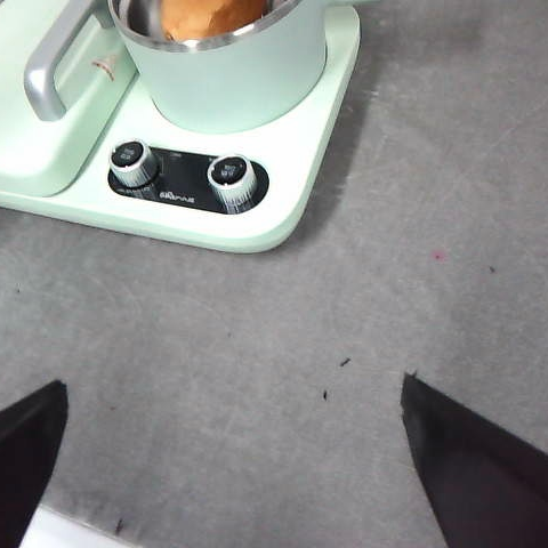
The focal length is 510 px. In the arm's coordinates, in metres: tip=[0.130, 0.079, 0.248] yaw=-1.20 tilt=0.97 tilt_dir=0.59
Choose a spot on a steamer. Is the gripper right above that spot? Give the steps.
Steamer: at (231, 74)
Where the gripper would land: (342, 521)
Gap right in the image ~ -0.036 m
Gap up in the image ~ 0.267 m
Image right, in the arm's axes = (cos(yaw), sin(yaw)) = (cos(-1.20), sin(-1.20)) = (0.362, -0.932)
Image up, in the arm's axes = (-sin(yaw), cos(yaw)) = (0.932, 0.362)
Move = gap right * image right + gap up * image up = -0.036 * (0.362, -0.932) + 0.267 * (0.932, 0.362) = (0.236, 0.130) m
New position = tip + move = (0.130, 0.079) + (0.236, 0.130) = (0.366, 0.209) m
Distance to move = sqrt(0.236**2 + 0.130**2) = 0.269 m
Lined up (within 0.02 m)? 0.269 >= 0.02, so no
